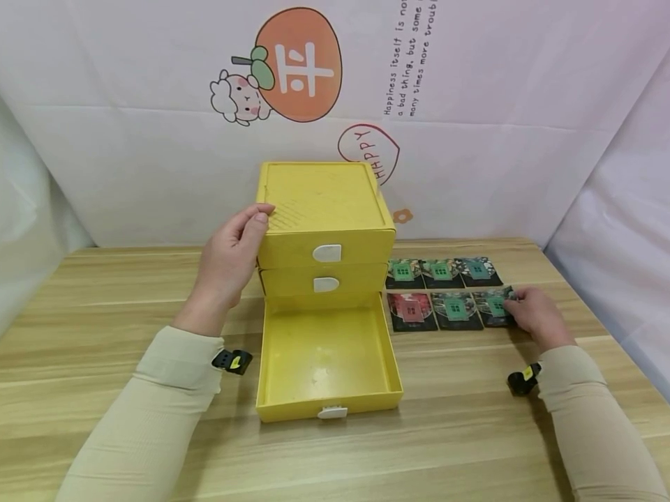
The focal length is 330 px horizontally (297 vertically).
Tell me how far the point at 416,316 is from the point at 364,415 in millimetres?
207

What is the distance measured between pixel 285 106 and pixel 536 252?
638mm

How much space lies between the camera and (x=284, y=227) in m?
0.43

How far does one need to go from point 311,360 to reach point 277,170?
13.35 inches

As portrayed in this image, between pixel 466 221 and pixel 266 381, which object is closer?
pixel 266 381

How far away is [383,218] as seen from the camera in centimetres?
44.6

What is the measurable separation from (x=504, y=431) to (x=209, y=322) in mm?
416

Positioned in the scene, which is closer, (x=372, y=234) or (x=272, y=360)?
(x=372, y=234)

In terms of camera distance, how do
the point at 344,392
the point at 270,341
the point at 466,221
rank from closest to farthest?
the point at 344,392
the point at 270,341
the point at 466,221

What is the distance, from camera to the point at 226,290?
0.38m

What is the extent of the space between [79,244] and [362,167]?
0.61 m

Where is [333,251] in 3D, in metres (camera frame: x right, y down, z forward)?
(-0.001, 0.000, 0.438)

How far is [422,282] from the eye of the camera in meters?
0.66

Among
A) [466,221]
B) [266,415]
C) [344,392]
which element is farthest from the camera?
[466,221]

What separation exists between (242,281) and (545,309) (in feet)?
1.50

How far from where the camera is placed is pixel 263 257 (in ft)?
1.49

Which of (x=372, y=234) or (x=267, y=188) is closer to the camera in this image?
(x=372, y=234)

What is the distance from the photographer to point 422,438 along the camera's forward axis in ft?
1.40

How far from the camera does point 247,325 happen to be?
22.39 inches

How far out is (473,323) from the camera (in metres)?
0.57

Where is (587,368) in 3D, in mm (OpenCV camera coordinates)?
(330, 172, 409)

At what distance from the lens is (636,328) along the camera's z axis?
0.55 meters

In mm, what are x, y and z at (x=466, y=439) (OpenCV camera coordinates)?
(174, 276, 426)
